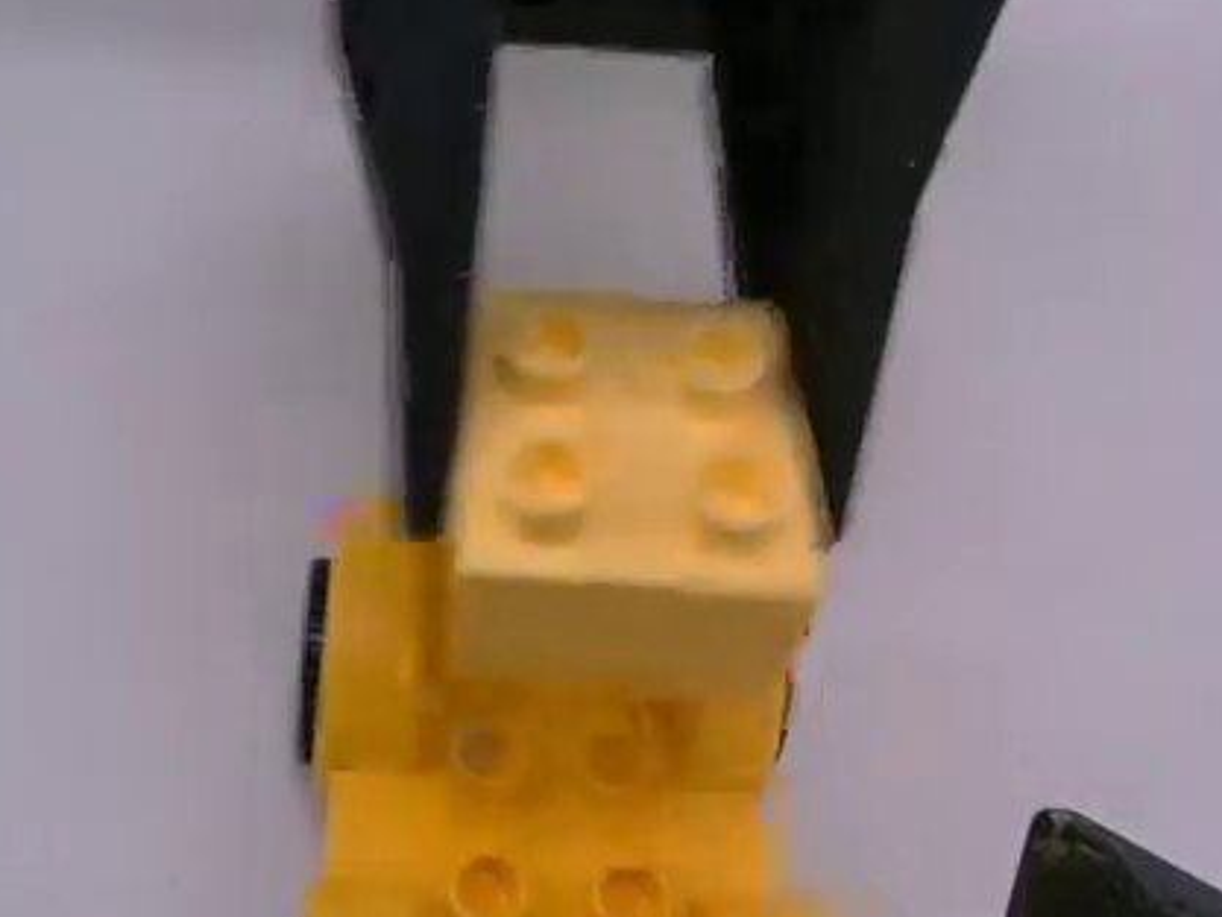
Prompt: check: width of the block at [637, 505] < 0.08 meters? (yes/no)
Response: yes

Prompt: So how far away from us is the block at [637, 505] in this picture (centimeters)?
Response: 10.6 centimeters

